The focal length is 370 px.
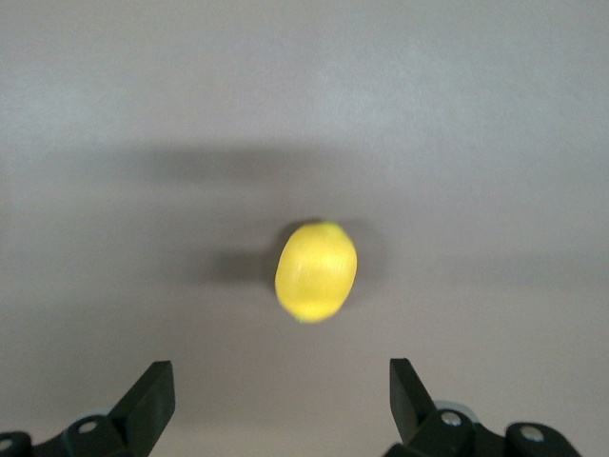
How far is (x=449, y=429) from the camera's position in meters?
0.099

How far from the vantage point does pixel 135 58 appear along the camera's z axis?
0.940 feet

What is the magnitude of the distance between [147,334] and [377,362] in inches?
8.45

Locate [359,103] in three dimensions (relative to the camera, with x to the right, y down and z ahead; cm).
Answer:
(4.1, -10.0, 28.9)

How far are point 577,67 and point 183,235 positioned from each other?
340 mm

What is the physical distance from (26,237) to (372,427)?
0.364 meters

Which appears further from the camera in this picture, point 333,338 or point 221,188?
point 333,338

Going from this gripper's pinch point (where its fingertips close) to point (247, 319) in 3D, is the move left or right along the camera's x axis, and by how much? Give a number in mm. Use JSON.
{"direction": "left", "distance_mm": 43}

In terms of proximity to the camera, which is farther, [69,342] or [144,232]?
[69,342]

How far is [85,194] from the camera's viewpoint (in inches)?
12.28

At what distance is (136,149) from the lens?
0.992ft

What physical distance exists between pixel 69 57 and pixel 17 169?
10.5cm

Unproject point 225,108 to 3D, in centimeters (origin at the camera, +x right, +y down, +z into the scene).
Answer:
(-6.5, -9.7, 29.3)

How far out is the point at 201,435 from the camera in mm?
362

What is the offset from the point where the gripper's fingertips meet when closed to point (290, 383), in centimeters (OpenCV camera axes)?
(-0.4, 8.4, 18.2)

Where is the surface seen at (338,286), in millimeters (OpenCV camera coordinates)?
(24, 43, 281)

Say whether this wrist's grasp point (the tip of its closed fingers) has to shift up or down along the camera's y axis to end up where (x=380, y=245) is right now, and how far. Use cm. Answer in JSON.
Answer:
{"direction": "up", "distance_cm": 4.7}

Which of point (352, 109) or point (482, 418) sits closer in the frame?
point (352, 109)

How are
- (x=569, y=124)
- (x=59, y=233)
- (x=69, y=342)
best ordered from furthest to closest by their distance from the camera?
1. (x=69, y=342)
2. (x=59, y=233)
3. (x=569, y=124)

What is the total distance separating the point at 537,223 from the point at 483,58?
5.52 inches

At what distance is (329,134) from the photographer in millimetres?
295

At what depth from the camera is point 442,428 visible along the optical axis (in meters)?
0.100

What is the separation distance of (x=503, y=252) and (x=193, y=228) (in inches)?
10.46

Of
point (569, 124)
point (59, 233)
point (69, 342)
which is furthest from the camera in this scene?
point (69, 342)

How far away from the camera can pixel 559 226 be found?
30.5 centimetres

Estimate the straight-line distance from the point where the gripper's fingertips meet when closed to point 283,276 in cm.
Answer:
12.2

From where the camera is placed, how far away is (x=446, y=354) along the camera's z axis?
0.335 metres
